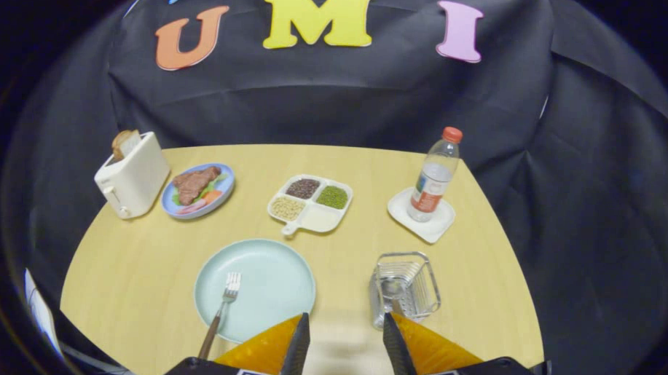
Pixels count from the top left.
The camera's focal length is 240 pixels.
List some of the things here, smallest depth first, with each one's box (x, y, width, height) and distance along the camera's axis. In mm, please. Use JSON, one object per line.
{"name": "fork", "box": [198, 272, 43, 88], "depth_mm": 339}
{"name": "light blue plate", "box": [194, 239, 121, 104], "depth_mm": 356}
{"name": "metal wire basket", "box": [370, 252, 71, 77], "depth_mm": 365}
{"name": "plastic bottle", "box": [407, 127, 55, 95], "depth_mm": 382}
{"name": "brown meat", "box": [172, 166, 49, 39], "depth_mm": 470}
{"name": "white divided dish", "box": [267, 174, 86, 63], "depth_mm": 471}
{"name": "white divided dish", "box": [388, 187, 68, 57], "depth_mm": 506}
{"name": "blue plate", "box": [160, 163, 75, 57], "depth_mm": 508}

